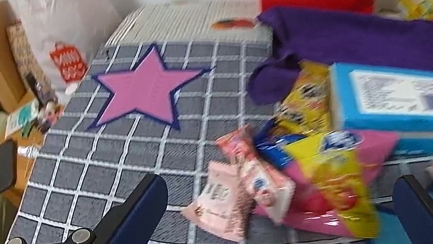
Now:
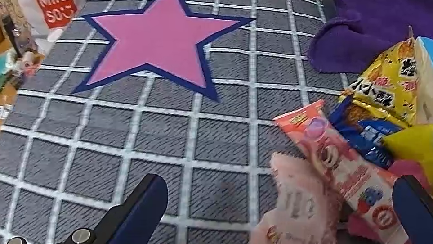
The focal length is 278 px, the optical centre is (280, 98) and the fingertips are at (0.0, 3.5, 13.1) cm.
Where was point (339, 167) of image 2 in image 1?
[244, 166]
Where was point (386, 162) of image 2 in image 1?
[283, 164]
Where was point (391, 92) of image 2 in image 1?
[302, 112]
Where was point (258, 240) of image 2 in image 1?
[189, 213]
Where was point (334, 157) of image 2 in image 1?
[241, 160]
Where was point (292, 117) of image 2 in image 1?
[227, 137]
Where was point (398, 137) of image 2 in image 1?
[294, 145]
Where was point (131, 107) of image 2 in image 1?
[124, 138]
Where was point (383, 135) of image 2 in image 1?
[286, 144]
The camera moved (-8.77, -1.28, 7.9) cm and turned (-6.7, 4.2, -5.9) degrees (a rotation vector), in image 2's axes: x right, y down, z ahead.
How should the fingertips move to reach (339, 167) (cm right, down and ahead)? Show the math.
Same point in image 1: (244, 166)
Lens distortion: small
Without the rotation = (244, 166) rotated by (6.7, -4.2, 5.9) degrees = (219, 128)
Disparity in x = 219 - 339 = -120 px
Pixels from centre = 219 - 280 = -61 px
Depth = (focal length × move right - pixels from centre × move ahead) / disparity = (278 × (-8.77) - (-61) × 7.9) / (-120) = (-2438.06 - (-481.9)) / (-120) = -1956.16 / (-120) = 16.3 cm
Right of the camera ≈ 3.6 cm
Down from the camera ≈ 4.2 cm
Offset = (right, down, depth) - fingertips = (3.6, 4.2, 16.3) - (0.0, 3.5, 13.1) = (3.6, 0.7, 3.2) cm
Between the fingers? no
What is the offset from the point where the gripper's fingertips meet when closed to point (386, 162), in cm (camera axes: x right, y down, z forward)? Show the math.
Same point in image 1: (283, 164)
Lens distortion: too large to triangulate
Depth by eye ≈ 17.8 cm
Right of the camera ≈ 7.3 cm
Down from the camera ≈ 4.4 cm
Offset = (right, down, depth) - fingertips = (7.3, 4.4, 17.8) - (0.0, 3.5, 13.1) = (7.3, 0.9, 4.7) cm
Between the fingers? no
